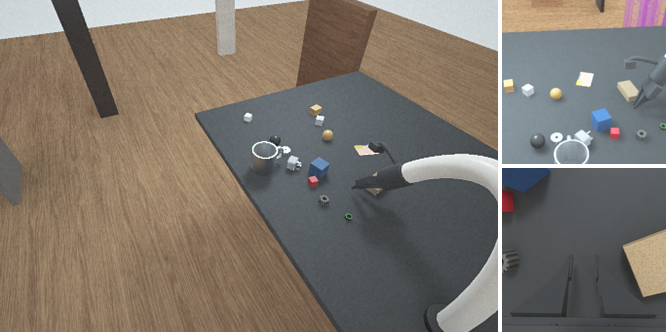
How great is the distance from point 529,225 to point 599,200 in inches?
3.80

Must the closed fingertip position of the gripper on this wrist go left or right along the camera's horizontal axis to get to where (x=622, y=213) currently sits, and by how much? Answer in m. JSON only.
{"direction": "right", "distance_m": 0.041}

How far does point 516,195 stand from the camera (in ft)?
0.560

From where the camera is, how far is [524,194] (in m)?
0.167

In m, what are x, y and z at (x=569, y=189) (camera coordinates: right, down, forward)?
(-0.016, -0.071, 0.149)

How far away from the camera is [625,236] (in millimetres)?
139

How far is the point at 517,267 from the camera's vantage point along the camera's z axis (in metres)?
0.186

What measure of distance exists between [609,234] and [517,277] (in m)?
0.147

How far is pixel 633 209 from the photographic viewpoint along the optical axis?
13.3 centimetres

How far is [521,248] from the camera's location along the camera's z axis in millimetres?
180

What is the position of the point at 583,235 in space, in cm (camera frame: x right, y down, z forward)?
(-0.1, -1.7, 15.2)

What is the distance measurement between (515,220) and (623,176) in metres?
0.147

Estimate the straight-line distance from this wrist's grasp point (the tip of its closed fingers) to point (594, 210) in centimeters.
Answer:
5.3

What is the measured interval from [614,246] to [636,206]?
4.6 cm

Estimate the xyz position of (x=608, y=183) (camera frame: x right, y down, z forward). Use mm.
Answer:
(26, -70, 137)

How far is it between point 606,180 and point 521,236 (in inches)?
5.09

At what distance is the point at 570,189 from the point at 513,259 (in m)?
0.119

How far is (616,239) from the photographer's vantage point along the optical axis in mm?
141

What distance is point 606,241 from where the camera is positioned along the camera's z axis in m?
0.145

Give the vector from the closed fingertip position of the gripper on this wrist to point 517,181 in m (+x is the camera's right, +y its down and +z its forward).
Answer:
(-0.074, -0.084, 0.006)

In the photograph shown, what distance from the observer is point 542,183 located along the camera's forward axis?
0.158 meters
